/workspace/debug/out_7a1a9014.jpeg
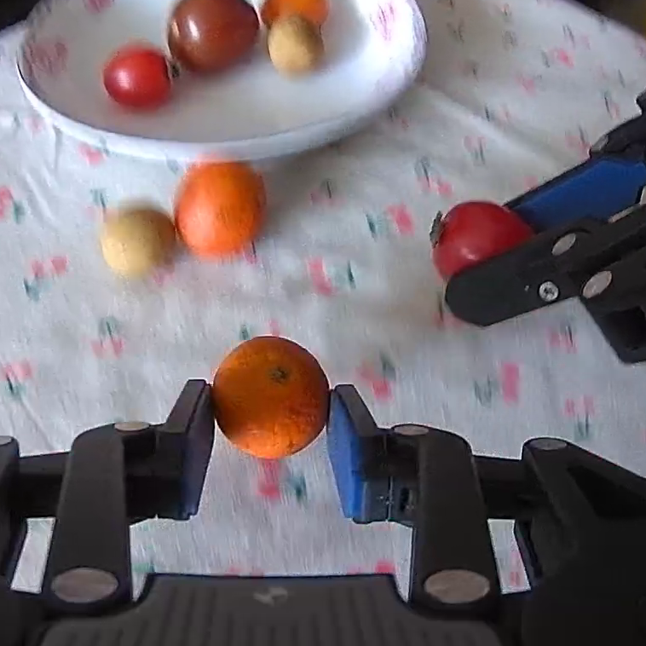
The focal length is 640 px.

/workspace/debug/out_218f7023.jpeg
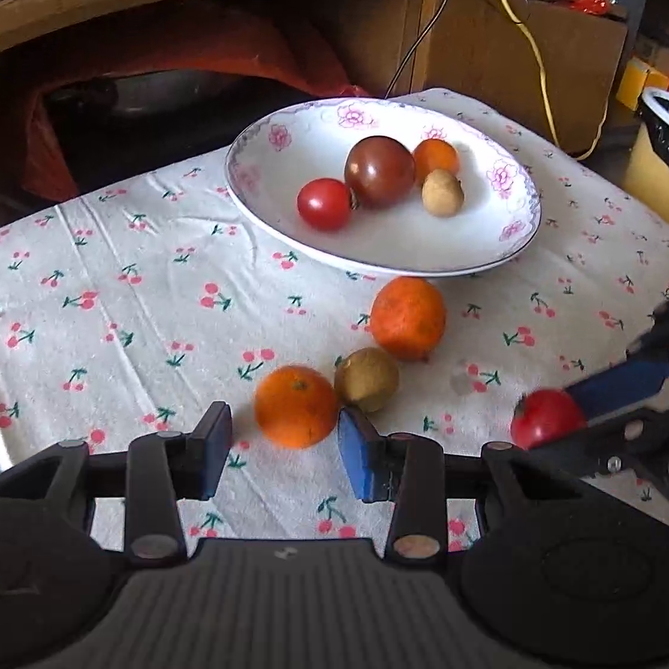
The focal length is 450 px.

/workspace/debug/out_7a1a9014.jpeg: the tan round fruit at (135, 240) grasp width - 3 centimeters.
